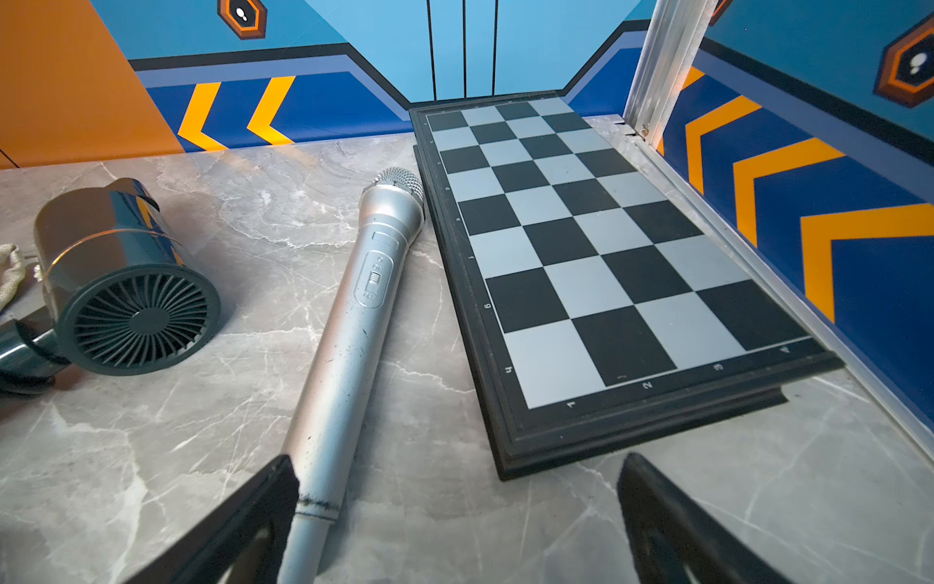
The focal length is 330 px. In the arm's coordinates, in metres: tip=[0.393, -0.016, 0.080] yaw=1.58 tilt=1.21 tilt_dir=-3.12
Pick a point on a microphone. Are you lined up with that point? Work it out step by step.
Microphone: pixel (349, 323)
Spot straight below the gripper: (464, 520)
Error right in the picture ≈ -0.060 m
Error up in the picture ≈ 0.078 m
Picture right, in the arm's axes = (cos(yaw), sin(yaw)) = (cos(1.58), sin(1.58)) = (-0.009, 1.000)
Picture up, in the arm's axes = (-sin(yaw), cos(yaw)) = (-1.000, -0.009)
Move = error right × picture right + error up × picture up = -0.060 × (-0.009, 1.000) + 0.078 × (-1.000, -0.009) = (-0.077, -0.061) m
Goal = tip + move = (0.393, -0.016) + (-0.077, -0.061) = (0.316, -0.077) m
Length of the move = √((-0.077)² + (-0.061)²) = 0.098 m
Lined up (within 0.02 m)? 0.098 ≥ 0.02, so no
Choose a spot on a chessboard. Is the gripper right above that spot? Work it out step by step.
Chessboard: pixel (596, 263)
Spot straight below the gripper: (464, 520)
Error right in the picture ≈ 0.078 m
Error up in the picture ≈ 0.111 m
Picture right, in the arm's axes = (cos(yaw), sin(yaw)) = (cos(1.58), sin(1.58)) = (-0.009, 1.000)
Picture up, in the arm's axes = (-sin(yaw), cos(yaw)) = (-1.000, -0.009)
Move = error right × picture right + error up × picture up = 0.078 × (-0.009, 1.000) + 0.111 × (-1.000, -0.009) = (-0.112, 0.077) m
Goal = tip + move = (0.393, -0.016) + (-0.112, 0.077) = (0.281, 0.061) m
Length of the move = √((-0.112)² + 0.077²) = 0.136 m
Lined up (within 0.02 m)? 0.136 ≥ 0.02, so no
